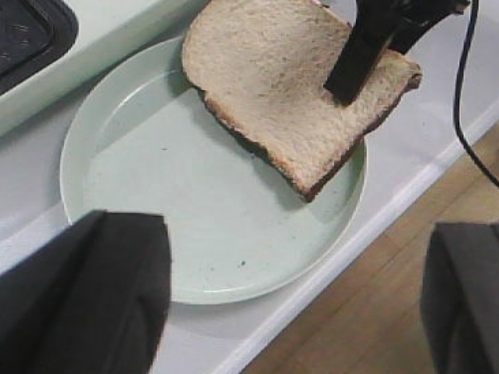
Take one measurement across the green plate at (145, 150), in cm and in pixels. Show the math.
Real size ≈ 17.5 cm
Edge pixels: (78, 113), (324, 254)
Apparent size = √((324 - 78)² + (254 - 113)²) = 284 px
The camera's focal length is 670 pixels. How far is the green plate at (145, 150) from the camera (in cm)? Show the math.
Depth = focal length × real size / apparent size = 670 × 17.5 / 284 = 41.3 cm
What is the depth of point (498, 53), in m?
0.477
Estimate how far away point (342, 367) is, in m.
1.118
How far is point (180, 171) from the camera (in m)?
0.417
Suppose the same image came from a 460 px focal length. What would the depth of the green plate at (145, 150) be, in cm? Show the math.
Depth = focal length × real size / apparent size = 460 × 17.5 / 284 = 28.3 cm
